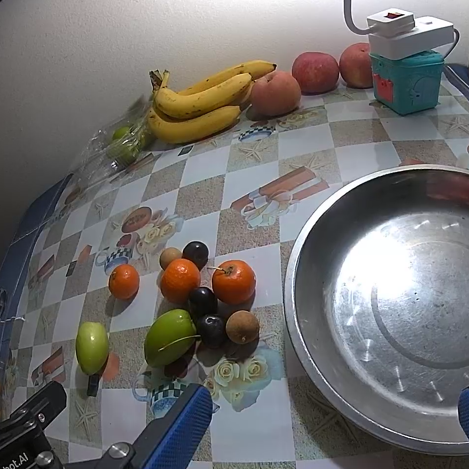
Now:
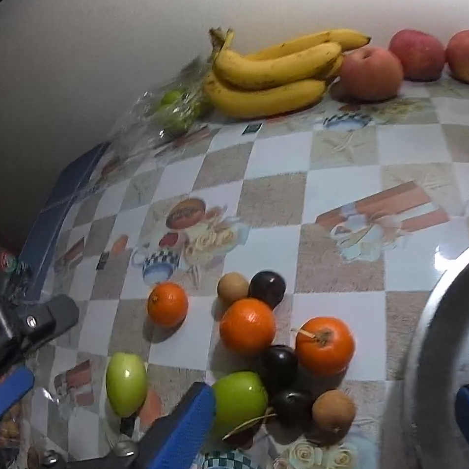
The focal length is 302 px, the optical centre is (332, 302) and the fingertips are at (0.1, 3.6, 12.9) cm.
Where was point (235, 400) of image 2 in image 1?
[167, 328]
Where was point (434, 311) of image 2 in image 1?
[303, 241]
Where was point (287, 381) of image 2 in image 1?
[208, 312]
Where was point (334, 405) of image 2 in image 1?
[240, 317]
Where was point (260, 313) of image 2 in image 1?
[188, 265]
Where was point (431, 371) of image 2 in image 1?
[310, 284]
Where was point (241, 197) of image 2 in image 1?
[178, 200]
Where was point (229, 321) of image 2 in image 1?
[166, 274]
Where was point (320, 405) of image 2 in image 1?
[230, 321]
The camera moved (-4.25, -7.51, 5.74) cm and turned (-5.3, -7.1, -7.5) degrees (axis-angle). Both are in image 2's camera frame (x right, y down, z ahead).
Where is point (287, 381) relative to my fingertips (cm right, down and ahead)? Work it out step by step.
Same point in image 1: (208, 312)
Lens distortion: small
With the camera's turn undone = (208, 312) rotated by (5.3, 7.1, 7.5) degrees = (251, 271)
Disparity in y = 271 - 381 = -110 px
Pixels from centre = 271 - 302 = -31 px
Depth = (focal length * move down - pixels from centre * move ahead) / disparity = (302 * (-7.51) - (-31) * 5.74) / (-110) = (-2268.02 - (-177.94)) / (-110) = -2090.08 / (-110) = 19.0 cm
Right of the camera: about -3.0 cm
Down from the camera: about 5.2 cm
From the fingertips = (right, down, depth) - fingertips = (-3.0, 5.2, 19.0) - (0.1, 3.6, 12.9) = (-3.1, 1.6, 6.1) cm
Would closing now pinch that exact spot? no
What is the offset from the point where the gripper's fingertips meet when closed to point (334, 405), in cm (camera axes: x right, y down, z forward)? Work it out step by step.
Same point in image 1: (240, 317)
Lens distortion: small
With the camera's turn undone = (240, 317) rotated by (5.3, 7.1, 7.5) degrees = (280, 280)
Disparity in y = 280 - 405 = -125 px
Pixels from centre = 280 - 302 = -22 px
Depth = (focal length * move down - pixels from centre * move ahead) / disparity = (302 * (-7.51) - (-22) * 5.74) / (-125) = (-2268.02 - (-126.28)) / (-125) = -2141.74 / (-125) = 17.1 cm
Right of the camera: about 0.1 cm
Down from the camera: about 6.1 cm
From the fingertips = (right, down, depth) - fingertips = (0.1, 6.1, 17.1) - (0.1, 3.6, 12.9) = (0.0, 2.5, 4.2) cm
Would closing now pinch that exact spot? no
